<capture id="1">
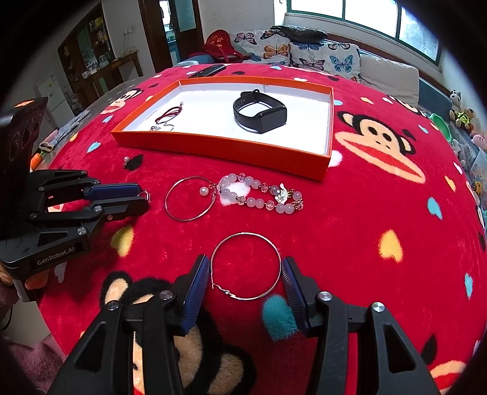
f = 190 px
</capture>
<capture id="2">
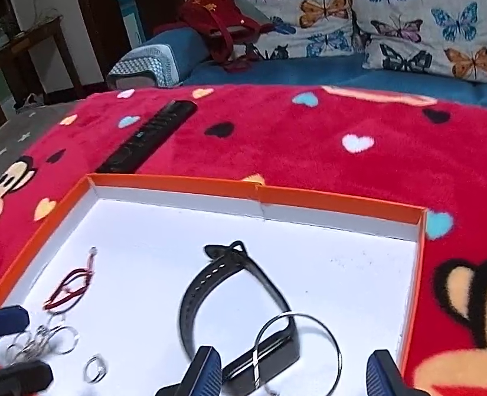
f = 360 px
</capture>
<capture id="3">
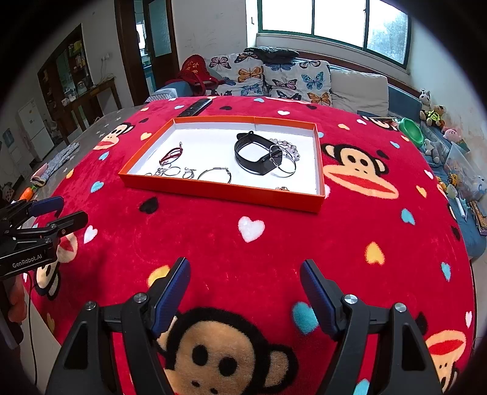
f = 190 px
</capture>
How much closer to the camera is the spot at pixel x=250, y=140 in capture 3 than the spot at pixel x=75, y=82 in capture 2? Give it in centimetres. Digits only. 228.2
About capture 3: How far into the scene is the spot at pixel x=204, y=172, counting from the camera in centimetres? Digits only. 26.8
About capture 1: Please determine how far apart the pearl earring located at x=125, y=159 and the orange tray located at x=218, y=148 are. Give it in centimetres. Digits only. 13.9
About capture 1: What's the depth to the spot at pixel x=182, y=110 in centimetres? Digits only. 26.5
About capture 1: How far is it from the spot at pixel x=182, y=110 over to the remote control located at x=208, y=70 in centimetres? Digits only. 19.4
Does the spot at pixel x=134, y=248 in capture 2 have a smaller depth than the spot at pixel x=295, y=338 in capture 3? no
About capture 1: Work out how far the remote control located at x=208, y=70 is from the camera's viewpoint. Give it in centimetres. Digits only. 35.2
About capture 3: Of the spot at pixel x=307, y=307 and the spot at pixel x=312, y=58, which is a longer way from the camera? spot at pixel x=312, y=58
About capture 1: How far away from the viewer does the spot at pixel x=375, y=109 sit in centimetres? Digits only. 25.6
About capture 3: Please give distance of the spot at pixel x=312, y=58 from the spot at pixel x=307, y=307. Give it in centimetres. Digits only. 209.4
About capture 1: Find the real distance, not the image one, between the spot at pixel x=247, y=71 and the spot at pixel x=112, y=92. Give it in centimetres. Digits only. 57.0
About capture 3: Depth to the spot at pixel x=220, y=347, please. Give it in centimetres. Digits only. 13.0
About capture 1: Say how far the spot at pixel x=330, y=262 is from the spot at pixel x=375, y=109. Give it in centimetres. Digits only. 33.2
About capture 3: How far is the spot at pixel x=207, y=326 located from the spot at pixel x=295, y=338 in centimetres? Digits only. 7.9
